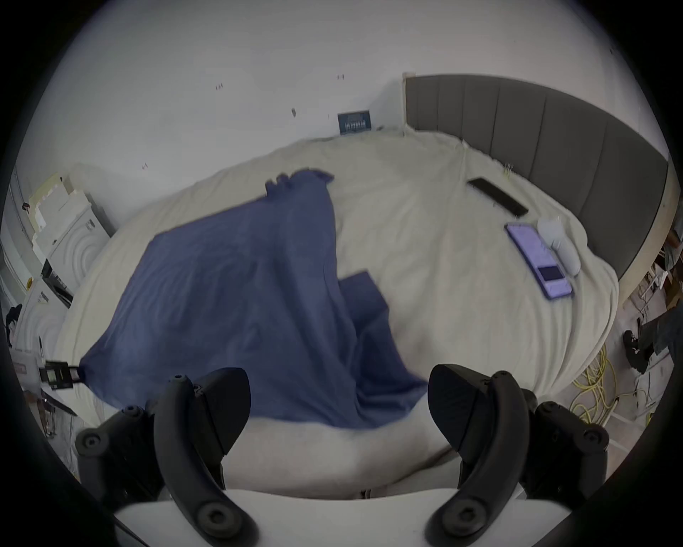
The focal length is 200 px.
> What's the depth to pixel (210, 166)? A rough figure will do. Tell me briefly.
The camera is separated from pixel (210, 166) by 881 mm.
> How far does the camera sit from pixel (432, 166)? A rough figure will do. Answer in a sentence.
The distance between the camera and pixel (432, 166) comes out to 436 mm.
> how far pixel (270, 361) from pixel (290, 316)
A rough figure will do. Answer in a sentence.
The vector from pixel (270, 361) to pixel (290, 316) has a length of 59 mm.
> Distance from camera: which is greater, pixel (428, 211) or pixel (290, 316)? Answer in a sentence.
Of pixel (428, 211) and pixel (290, 316), the more distant from the viewpoint is pixel (428, 211).
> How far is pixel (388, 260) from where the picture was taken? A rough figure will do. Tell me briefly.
Pixel (388, 260) appears at a camera distance of 273 mm.
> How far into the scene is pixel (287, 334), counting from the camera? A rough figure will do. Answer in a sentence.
Seen from the camera, pixel (287, 334) lies at a depth of 221 mm.
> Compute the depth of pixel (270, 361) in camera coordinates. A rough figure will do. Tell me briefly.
Along the camera's viewing axis, pixel (270, 361) is 203 mm out.
